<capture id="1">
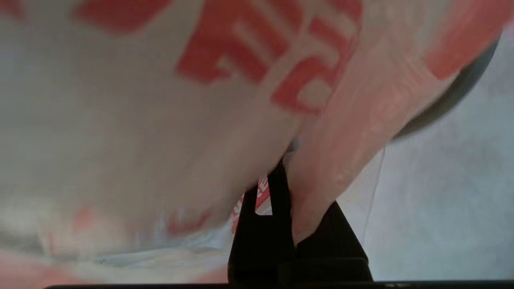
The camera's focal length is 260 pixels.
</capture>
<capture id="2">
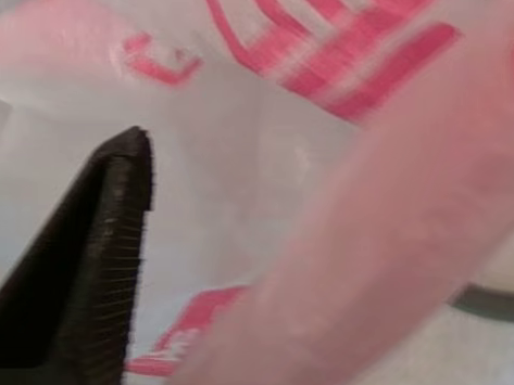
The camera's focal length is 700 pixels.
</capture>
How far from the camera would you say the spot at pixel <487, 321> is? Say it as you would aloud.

Nineteen inches.

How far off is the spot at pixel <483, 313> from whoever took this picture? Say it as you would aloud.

Nineteen inches.

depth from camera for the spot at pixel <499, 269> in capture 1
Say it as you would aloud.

Nineteen inches.

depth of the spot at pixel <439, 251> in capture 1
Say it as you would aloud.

Nineteen inches.

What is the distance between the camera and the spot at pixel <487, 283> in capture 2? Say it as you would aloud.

Nineteen inches.

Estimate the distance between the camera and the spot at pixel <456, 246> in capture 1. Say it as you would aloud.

Nineteen inches.

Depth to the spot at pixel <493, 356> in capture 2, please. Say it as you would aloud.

Nineteen inches.

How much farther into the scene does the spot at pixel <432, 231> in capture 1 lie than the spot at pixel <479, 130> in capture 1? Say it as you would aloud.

Four inches.

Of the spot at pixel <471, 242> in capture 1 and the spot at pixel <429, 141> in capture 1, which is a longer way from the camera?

The spot at pixel <471, 242> in capture 1.

